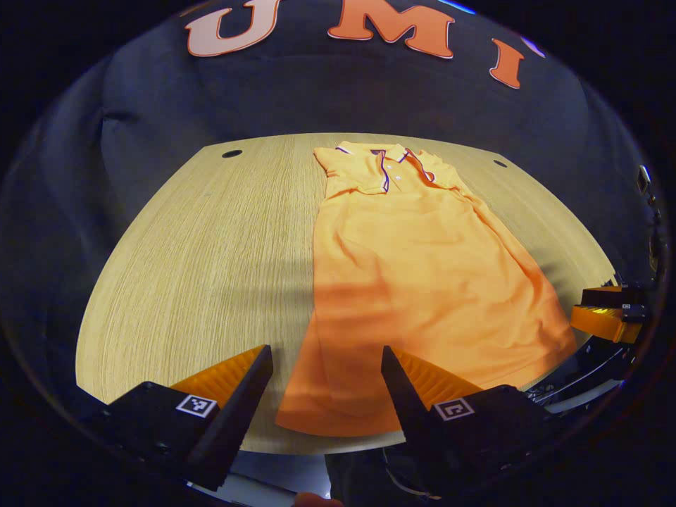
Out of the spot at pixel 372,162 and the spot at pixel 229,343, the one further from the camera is the spot at pixel 372,162.
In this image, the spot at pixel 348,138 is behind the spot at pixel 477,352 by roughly 403mm.
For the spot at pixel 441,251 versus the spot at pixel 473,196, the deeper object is the spot at pixel 473,196.
